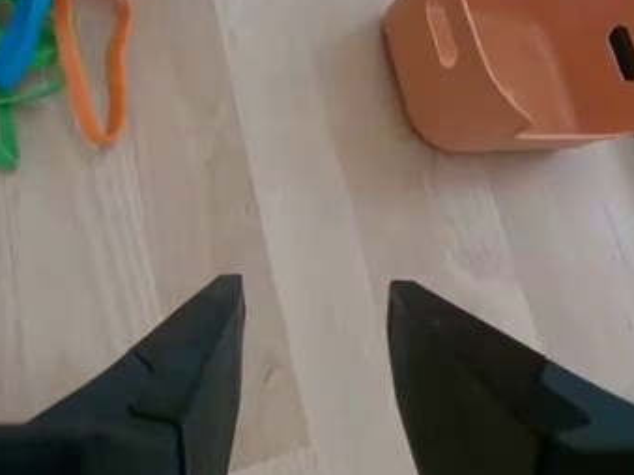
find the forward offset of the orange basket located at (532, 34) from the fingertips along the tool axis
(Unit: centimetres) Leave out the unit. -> 28.5
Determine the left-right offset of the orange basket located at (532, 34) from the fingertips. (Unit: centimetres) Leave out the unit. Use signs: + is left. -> -15.4
